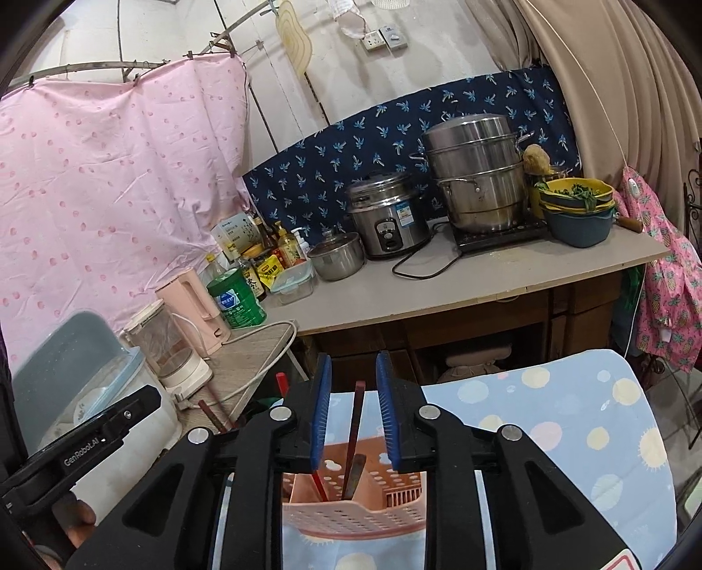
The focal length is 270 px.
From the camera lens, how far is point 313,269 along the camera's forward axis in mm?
907

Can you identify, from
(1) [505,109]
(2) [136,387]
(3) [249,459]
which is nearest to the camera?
(3) [249,459]

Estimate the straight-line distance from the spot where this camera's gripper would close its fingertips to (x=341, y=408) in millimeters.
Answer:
366

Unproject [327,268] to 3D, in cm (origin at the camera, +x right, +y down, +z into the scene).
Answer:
(-8.3, -8.6, 89.0)

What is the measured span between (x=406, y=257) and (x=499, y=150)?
43.8 cm

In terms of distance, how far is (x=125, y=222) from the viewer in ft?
1.902

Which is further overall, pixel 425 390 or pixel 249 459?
pixel 425 390

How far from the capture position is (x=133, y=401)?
125 mm

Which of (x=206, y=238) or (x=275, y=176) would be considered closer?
(x=206, y=238)

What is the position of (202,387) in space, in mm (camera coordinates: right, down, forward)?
(-359, 223, 553)

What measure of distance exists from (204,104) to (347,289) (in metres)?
1.014

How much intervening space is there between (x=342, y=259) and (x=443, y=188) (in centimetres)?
38.8

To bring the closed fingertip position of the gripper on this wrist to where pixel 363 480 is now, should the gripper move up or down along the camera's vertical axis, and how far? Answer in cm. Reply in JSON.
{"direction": "down", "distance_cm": 14.9}

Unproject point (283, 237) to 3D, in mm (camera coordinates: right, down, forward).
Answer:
(-282, -232, 1061)

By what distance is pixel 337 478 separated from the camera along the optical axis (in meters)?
0.250

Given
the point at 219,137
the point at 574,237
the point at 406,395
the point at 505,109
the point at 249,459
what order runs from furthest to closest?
the point at 219,137 → the point at 505,109 → the point at 574,237 → the point at 406,395 → the point at 249,459

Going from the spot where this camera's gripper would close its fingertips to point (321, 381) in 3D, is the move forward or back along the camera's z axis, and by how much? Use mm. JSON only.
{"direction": "back", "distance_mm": 33}

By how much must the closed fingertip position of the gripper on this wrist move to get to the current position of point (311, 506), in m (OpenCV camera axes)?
(-0.036, 0.141, 0.046)

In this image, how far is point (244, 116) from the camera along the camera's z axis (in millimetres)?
1027

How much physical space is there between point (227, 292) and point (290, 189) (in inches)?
24.27

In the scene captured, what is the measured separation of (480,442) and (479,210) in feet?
2.332

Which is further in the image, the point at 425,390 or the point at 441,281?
the point at 441,281

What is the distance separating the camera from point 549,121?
62.9 centimetres

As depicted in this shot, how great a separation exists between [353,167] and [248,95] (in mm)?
694

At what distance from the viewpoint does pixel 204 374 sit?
56.1 centimetres

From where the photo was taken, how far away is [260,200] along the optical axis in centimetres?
119.4

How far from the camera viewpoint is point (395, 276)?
0.765 metres
